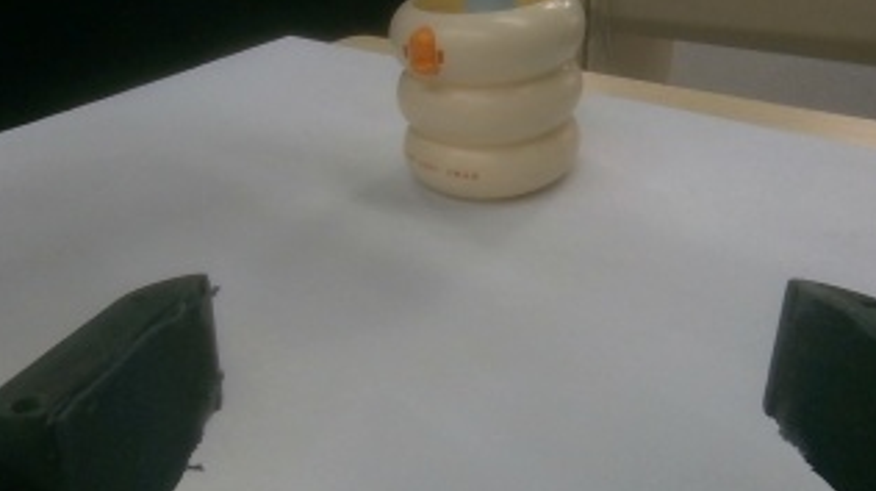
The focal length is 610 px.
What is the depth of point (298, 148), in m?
0.414
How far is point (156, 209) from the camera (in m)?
0.360
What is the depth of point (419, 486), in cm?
19.4
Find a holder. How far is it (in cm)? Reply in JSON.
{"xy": [489, 84], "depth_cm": 29.5}
